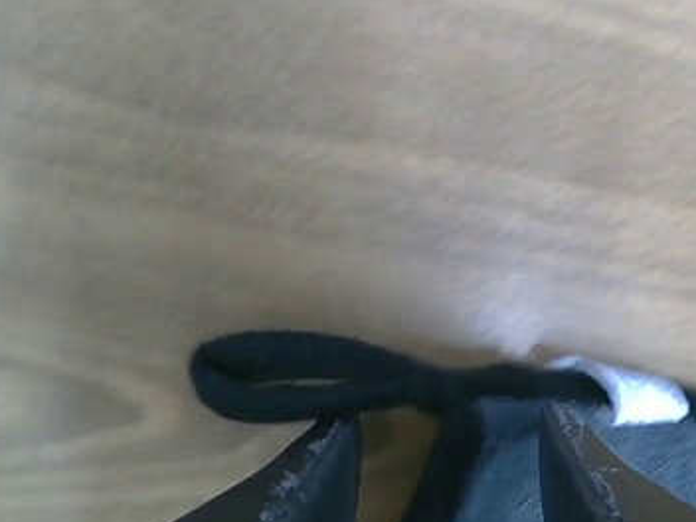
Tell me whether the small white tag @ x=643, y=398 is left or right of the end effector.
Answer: right
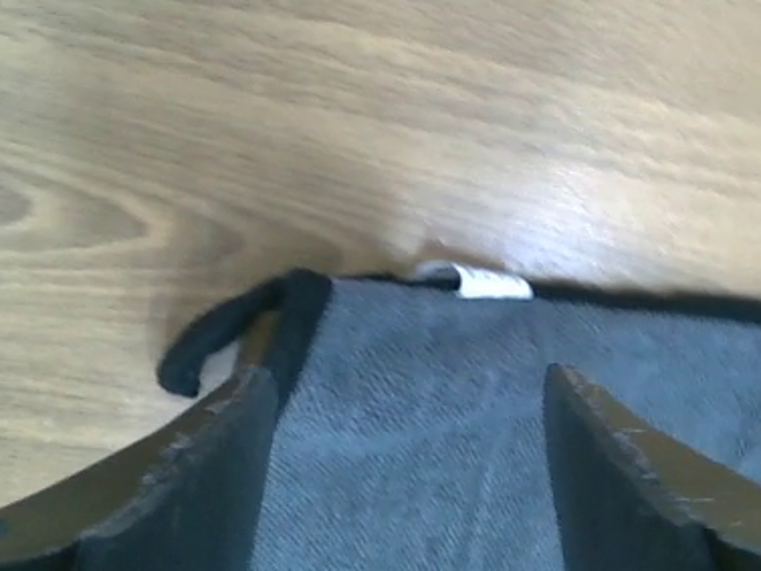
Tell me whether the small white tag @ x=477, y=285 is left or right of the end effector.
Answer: right
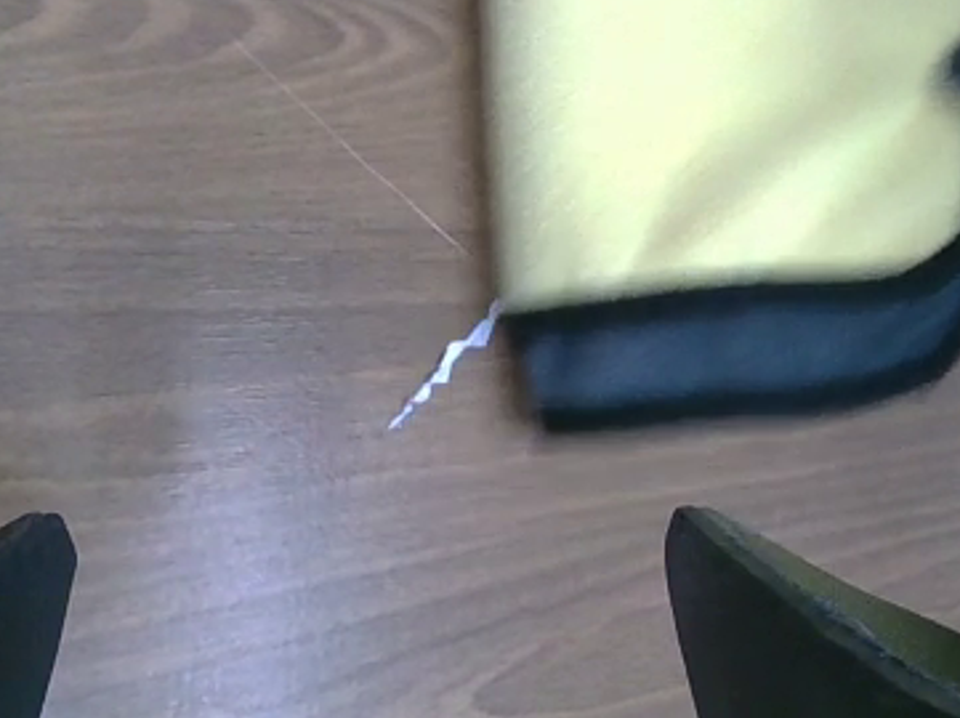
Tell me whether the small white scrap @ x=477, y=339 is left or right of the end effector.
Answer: right
